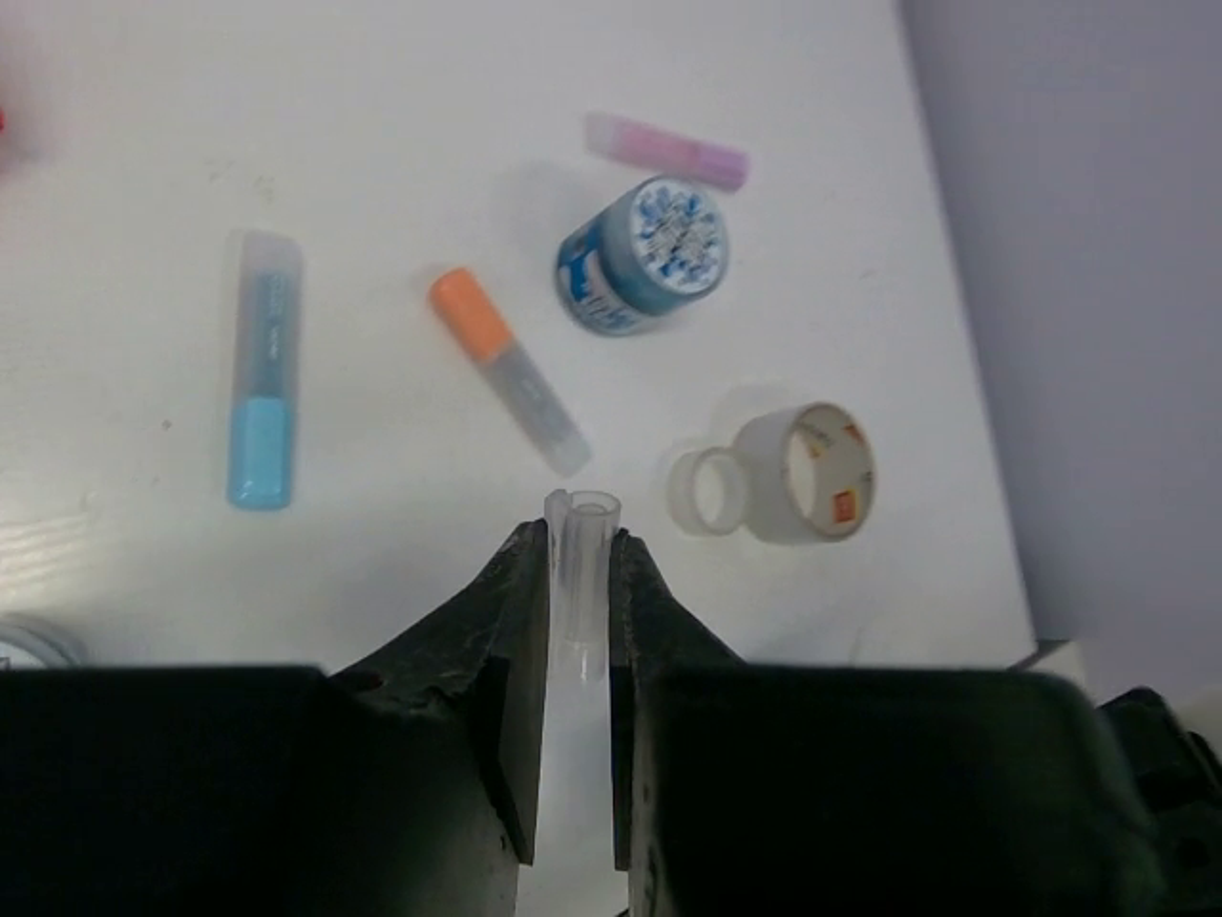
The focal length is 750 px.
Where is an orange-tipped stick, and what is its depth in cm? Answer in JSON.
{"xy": [506, 363], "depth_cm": 37.0}
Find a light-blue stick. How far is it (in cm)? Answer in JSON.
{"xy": [258, 392], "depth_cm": 30.7}
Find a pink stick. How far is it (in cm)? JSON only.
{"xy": [665, 149], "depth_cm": 45.5}
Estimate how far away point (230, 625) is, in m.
0.302
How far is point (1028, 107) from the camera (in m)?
0.605
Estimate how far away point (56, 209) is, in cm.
28.7
